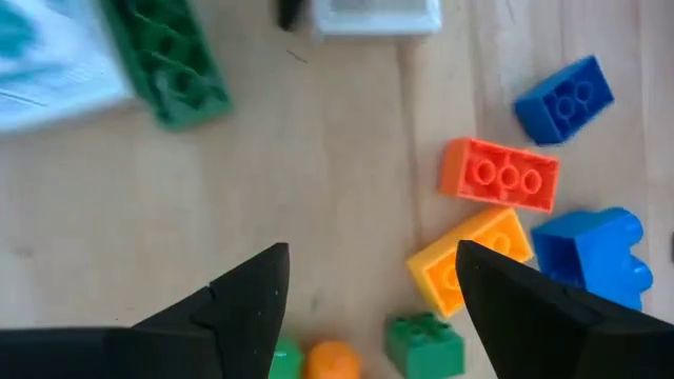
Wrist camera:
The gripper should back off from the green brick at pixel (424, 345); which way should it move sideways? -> left
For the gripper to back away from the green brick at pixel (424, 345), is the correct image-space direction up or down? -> up
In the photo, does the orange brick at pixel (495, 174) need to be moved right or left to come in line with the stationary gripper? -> left
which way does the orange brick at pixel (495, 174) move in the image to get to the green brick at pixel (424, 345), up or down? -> down
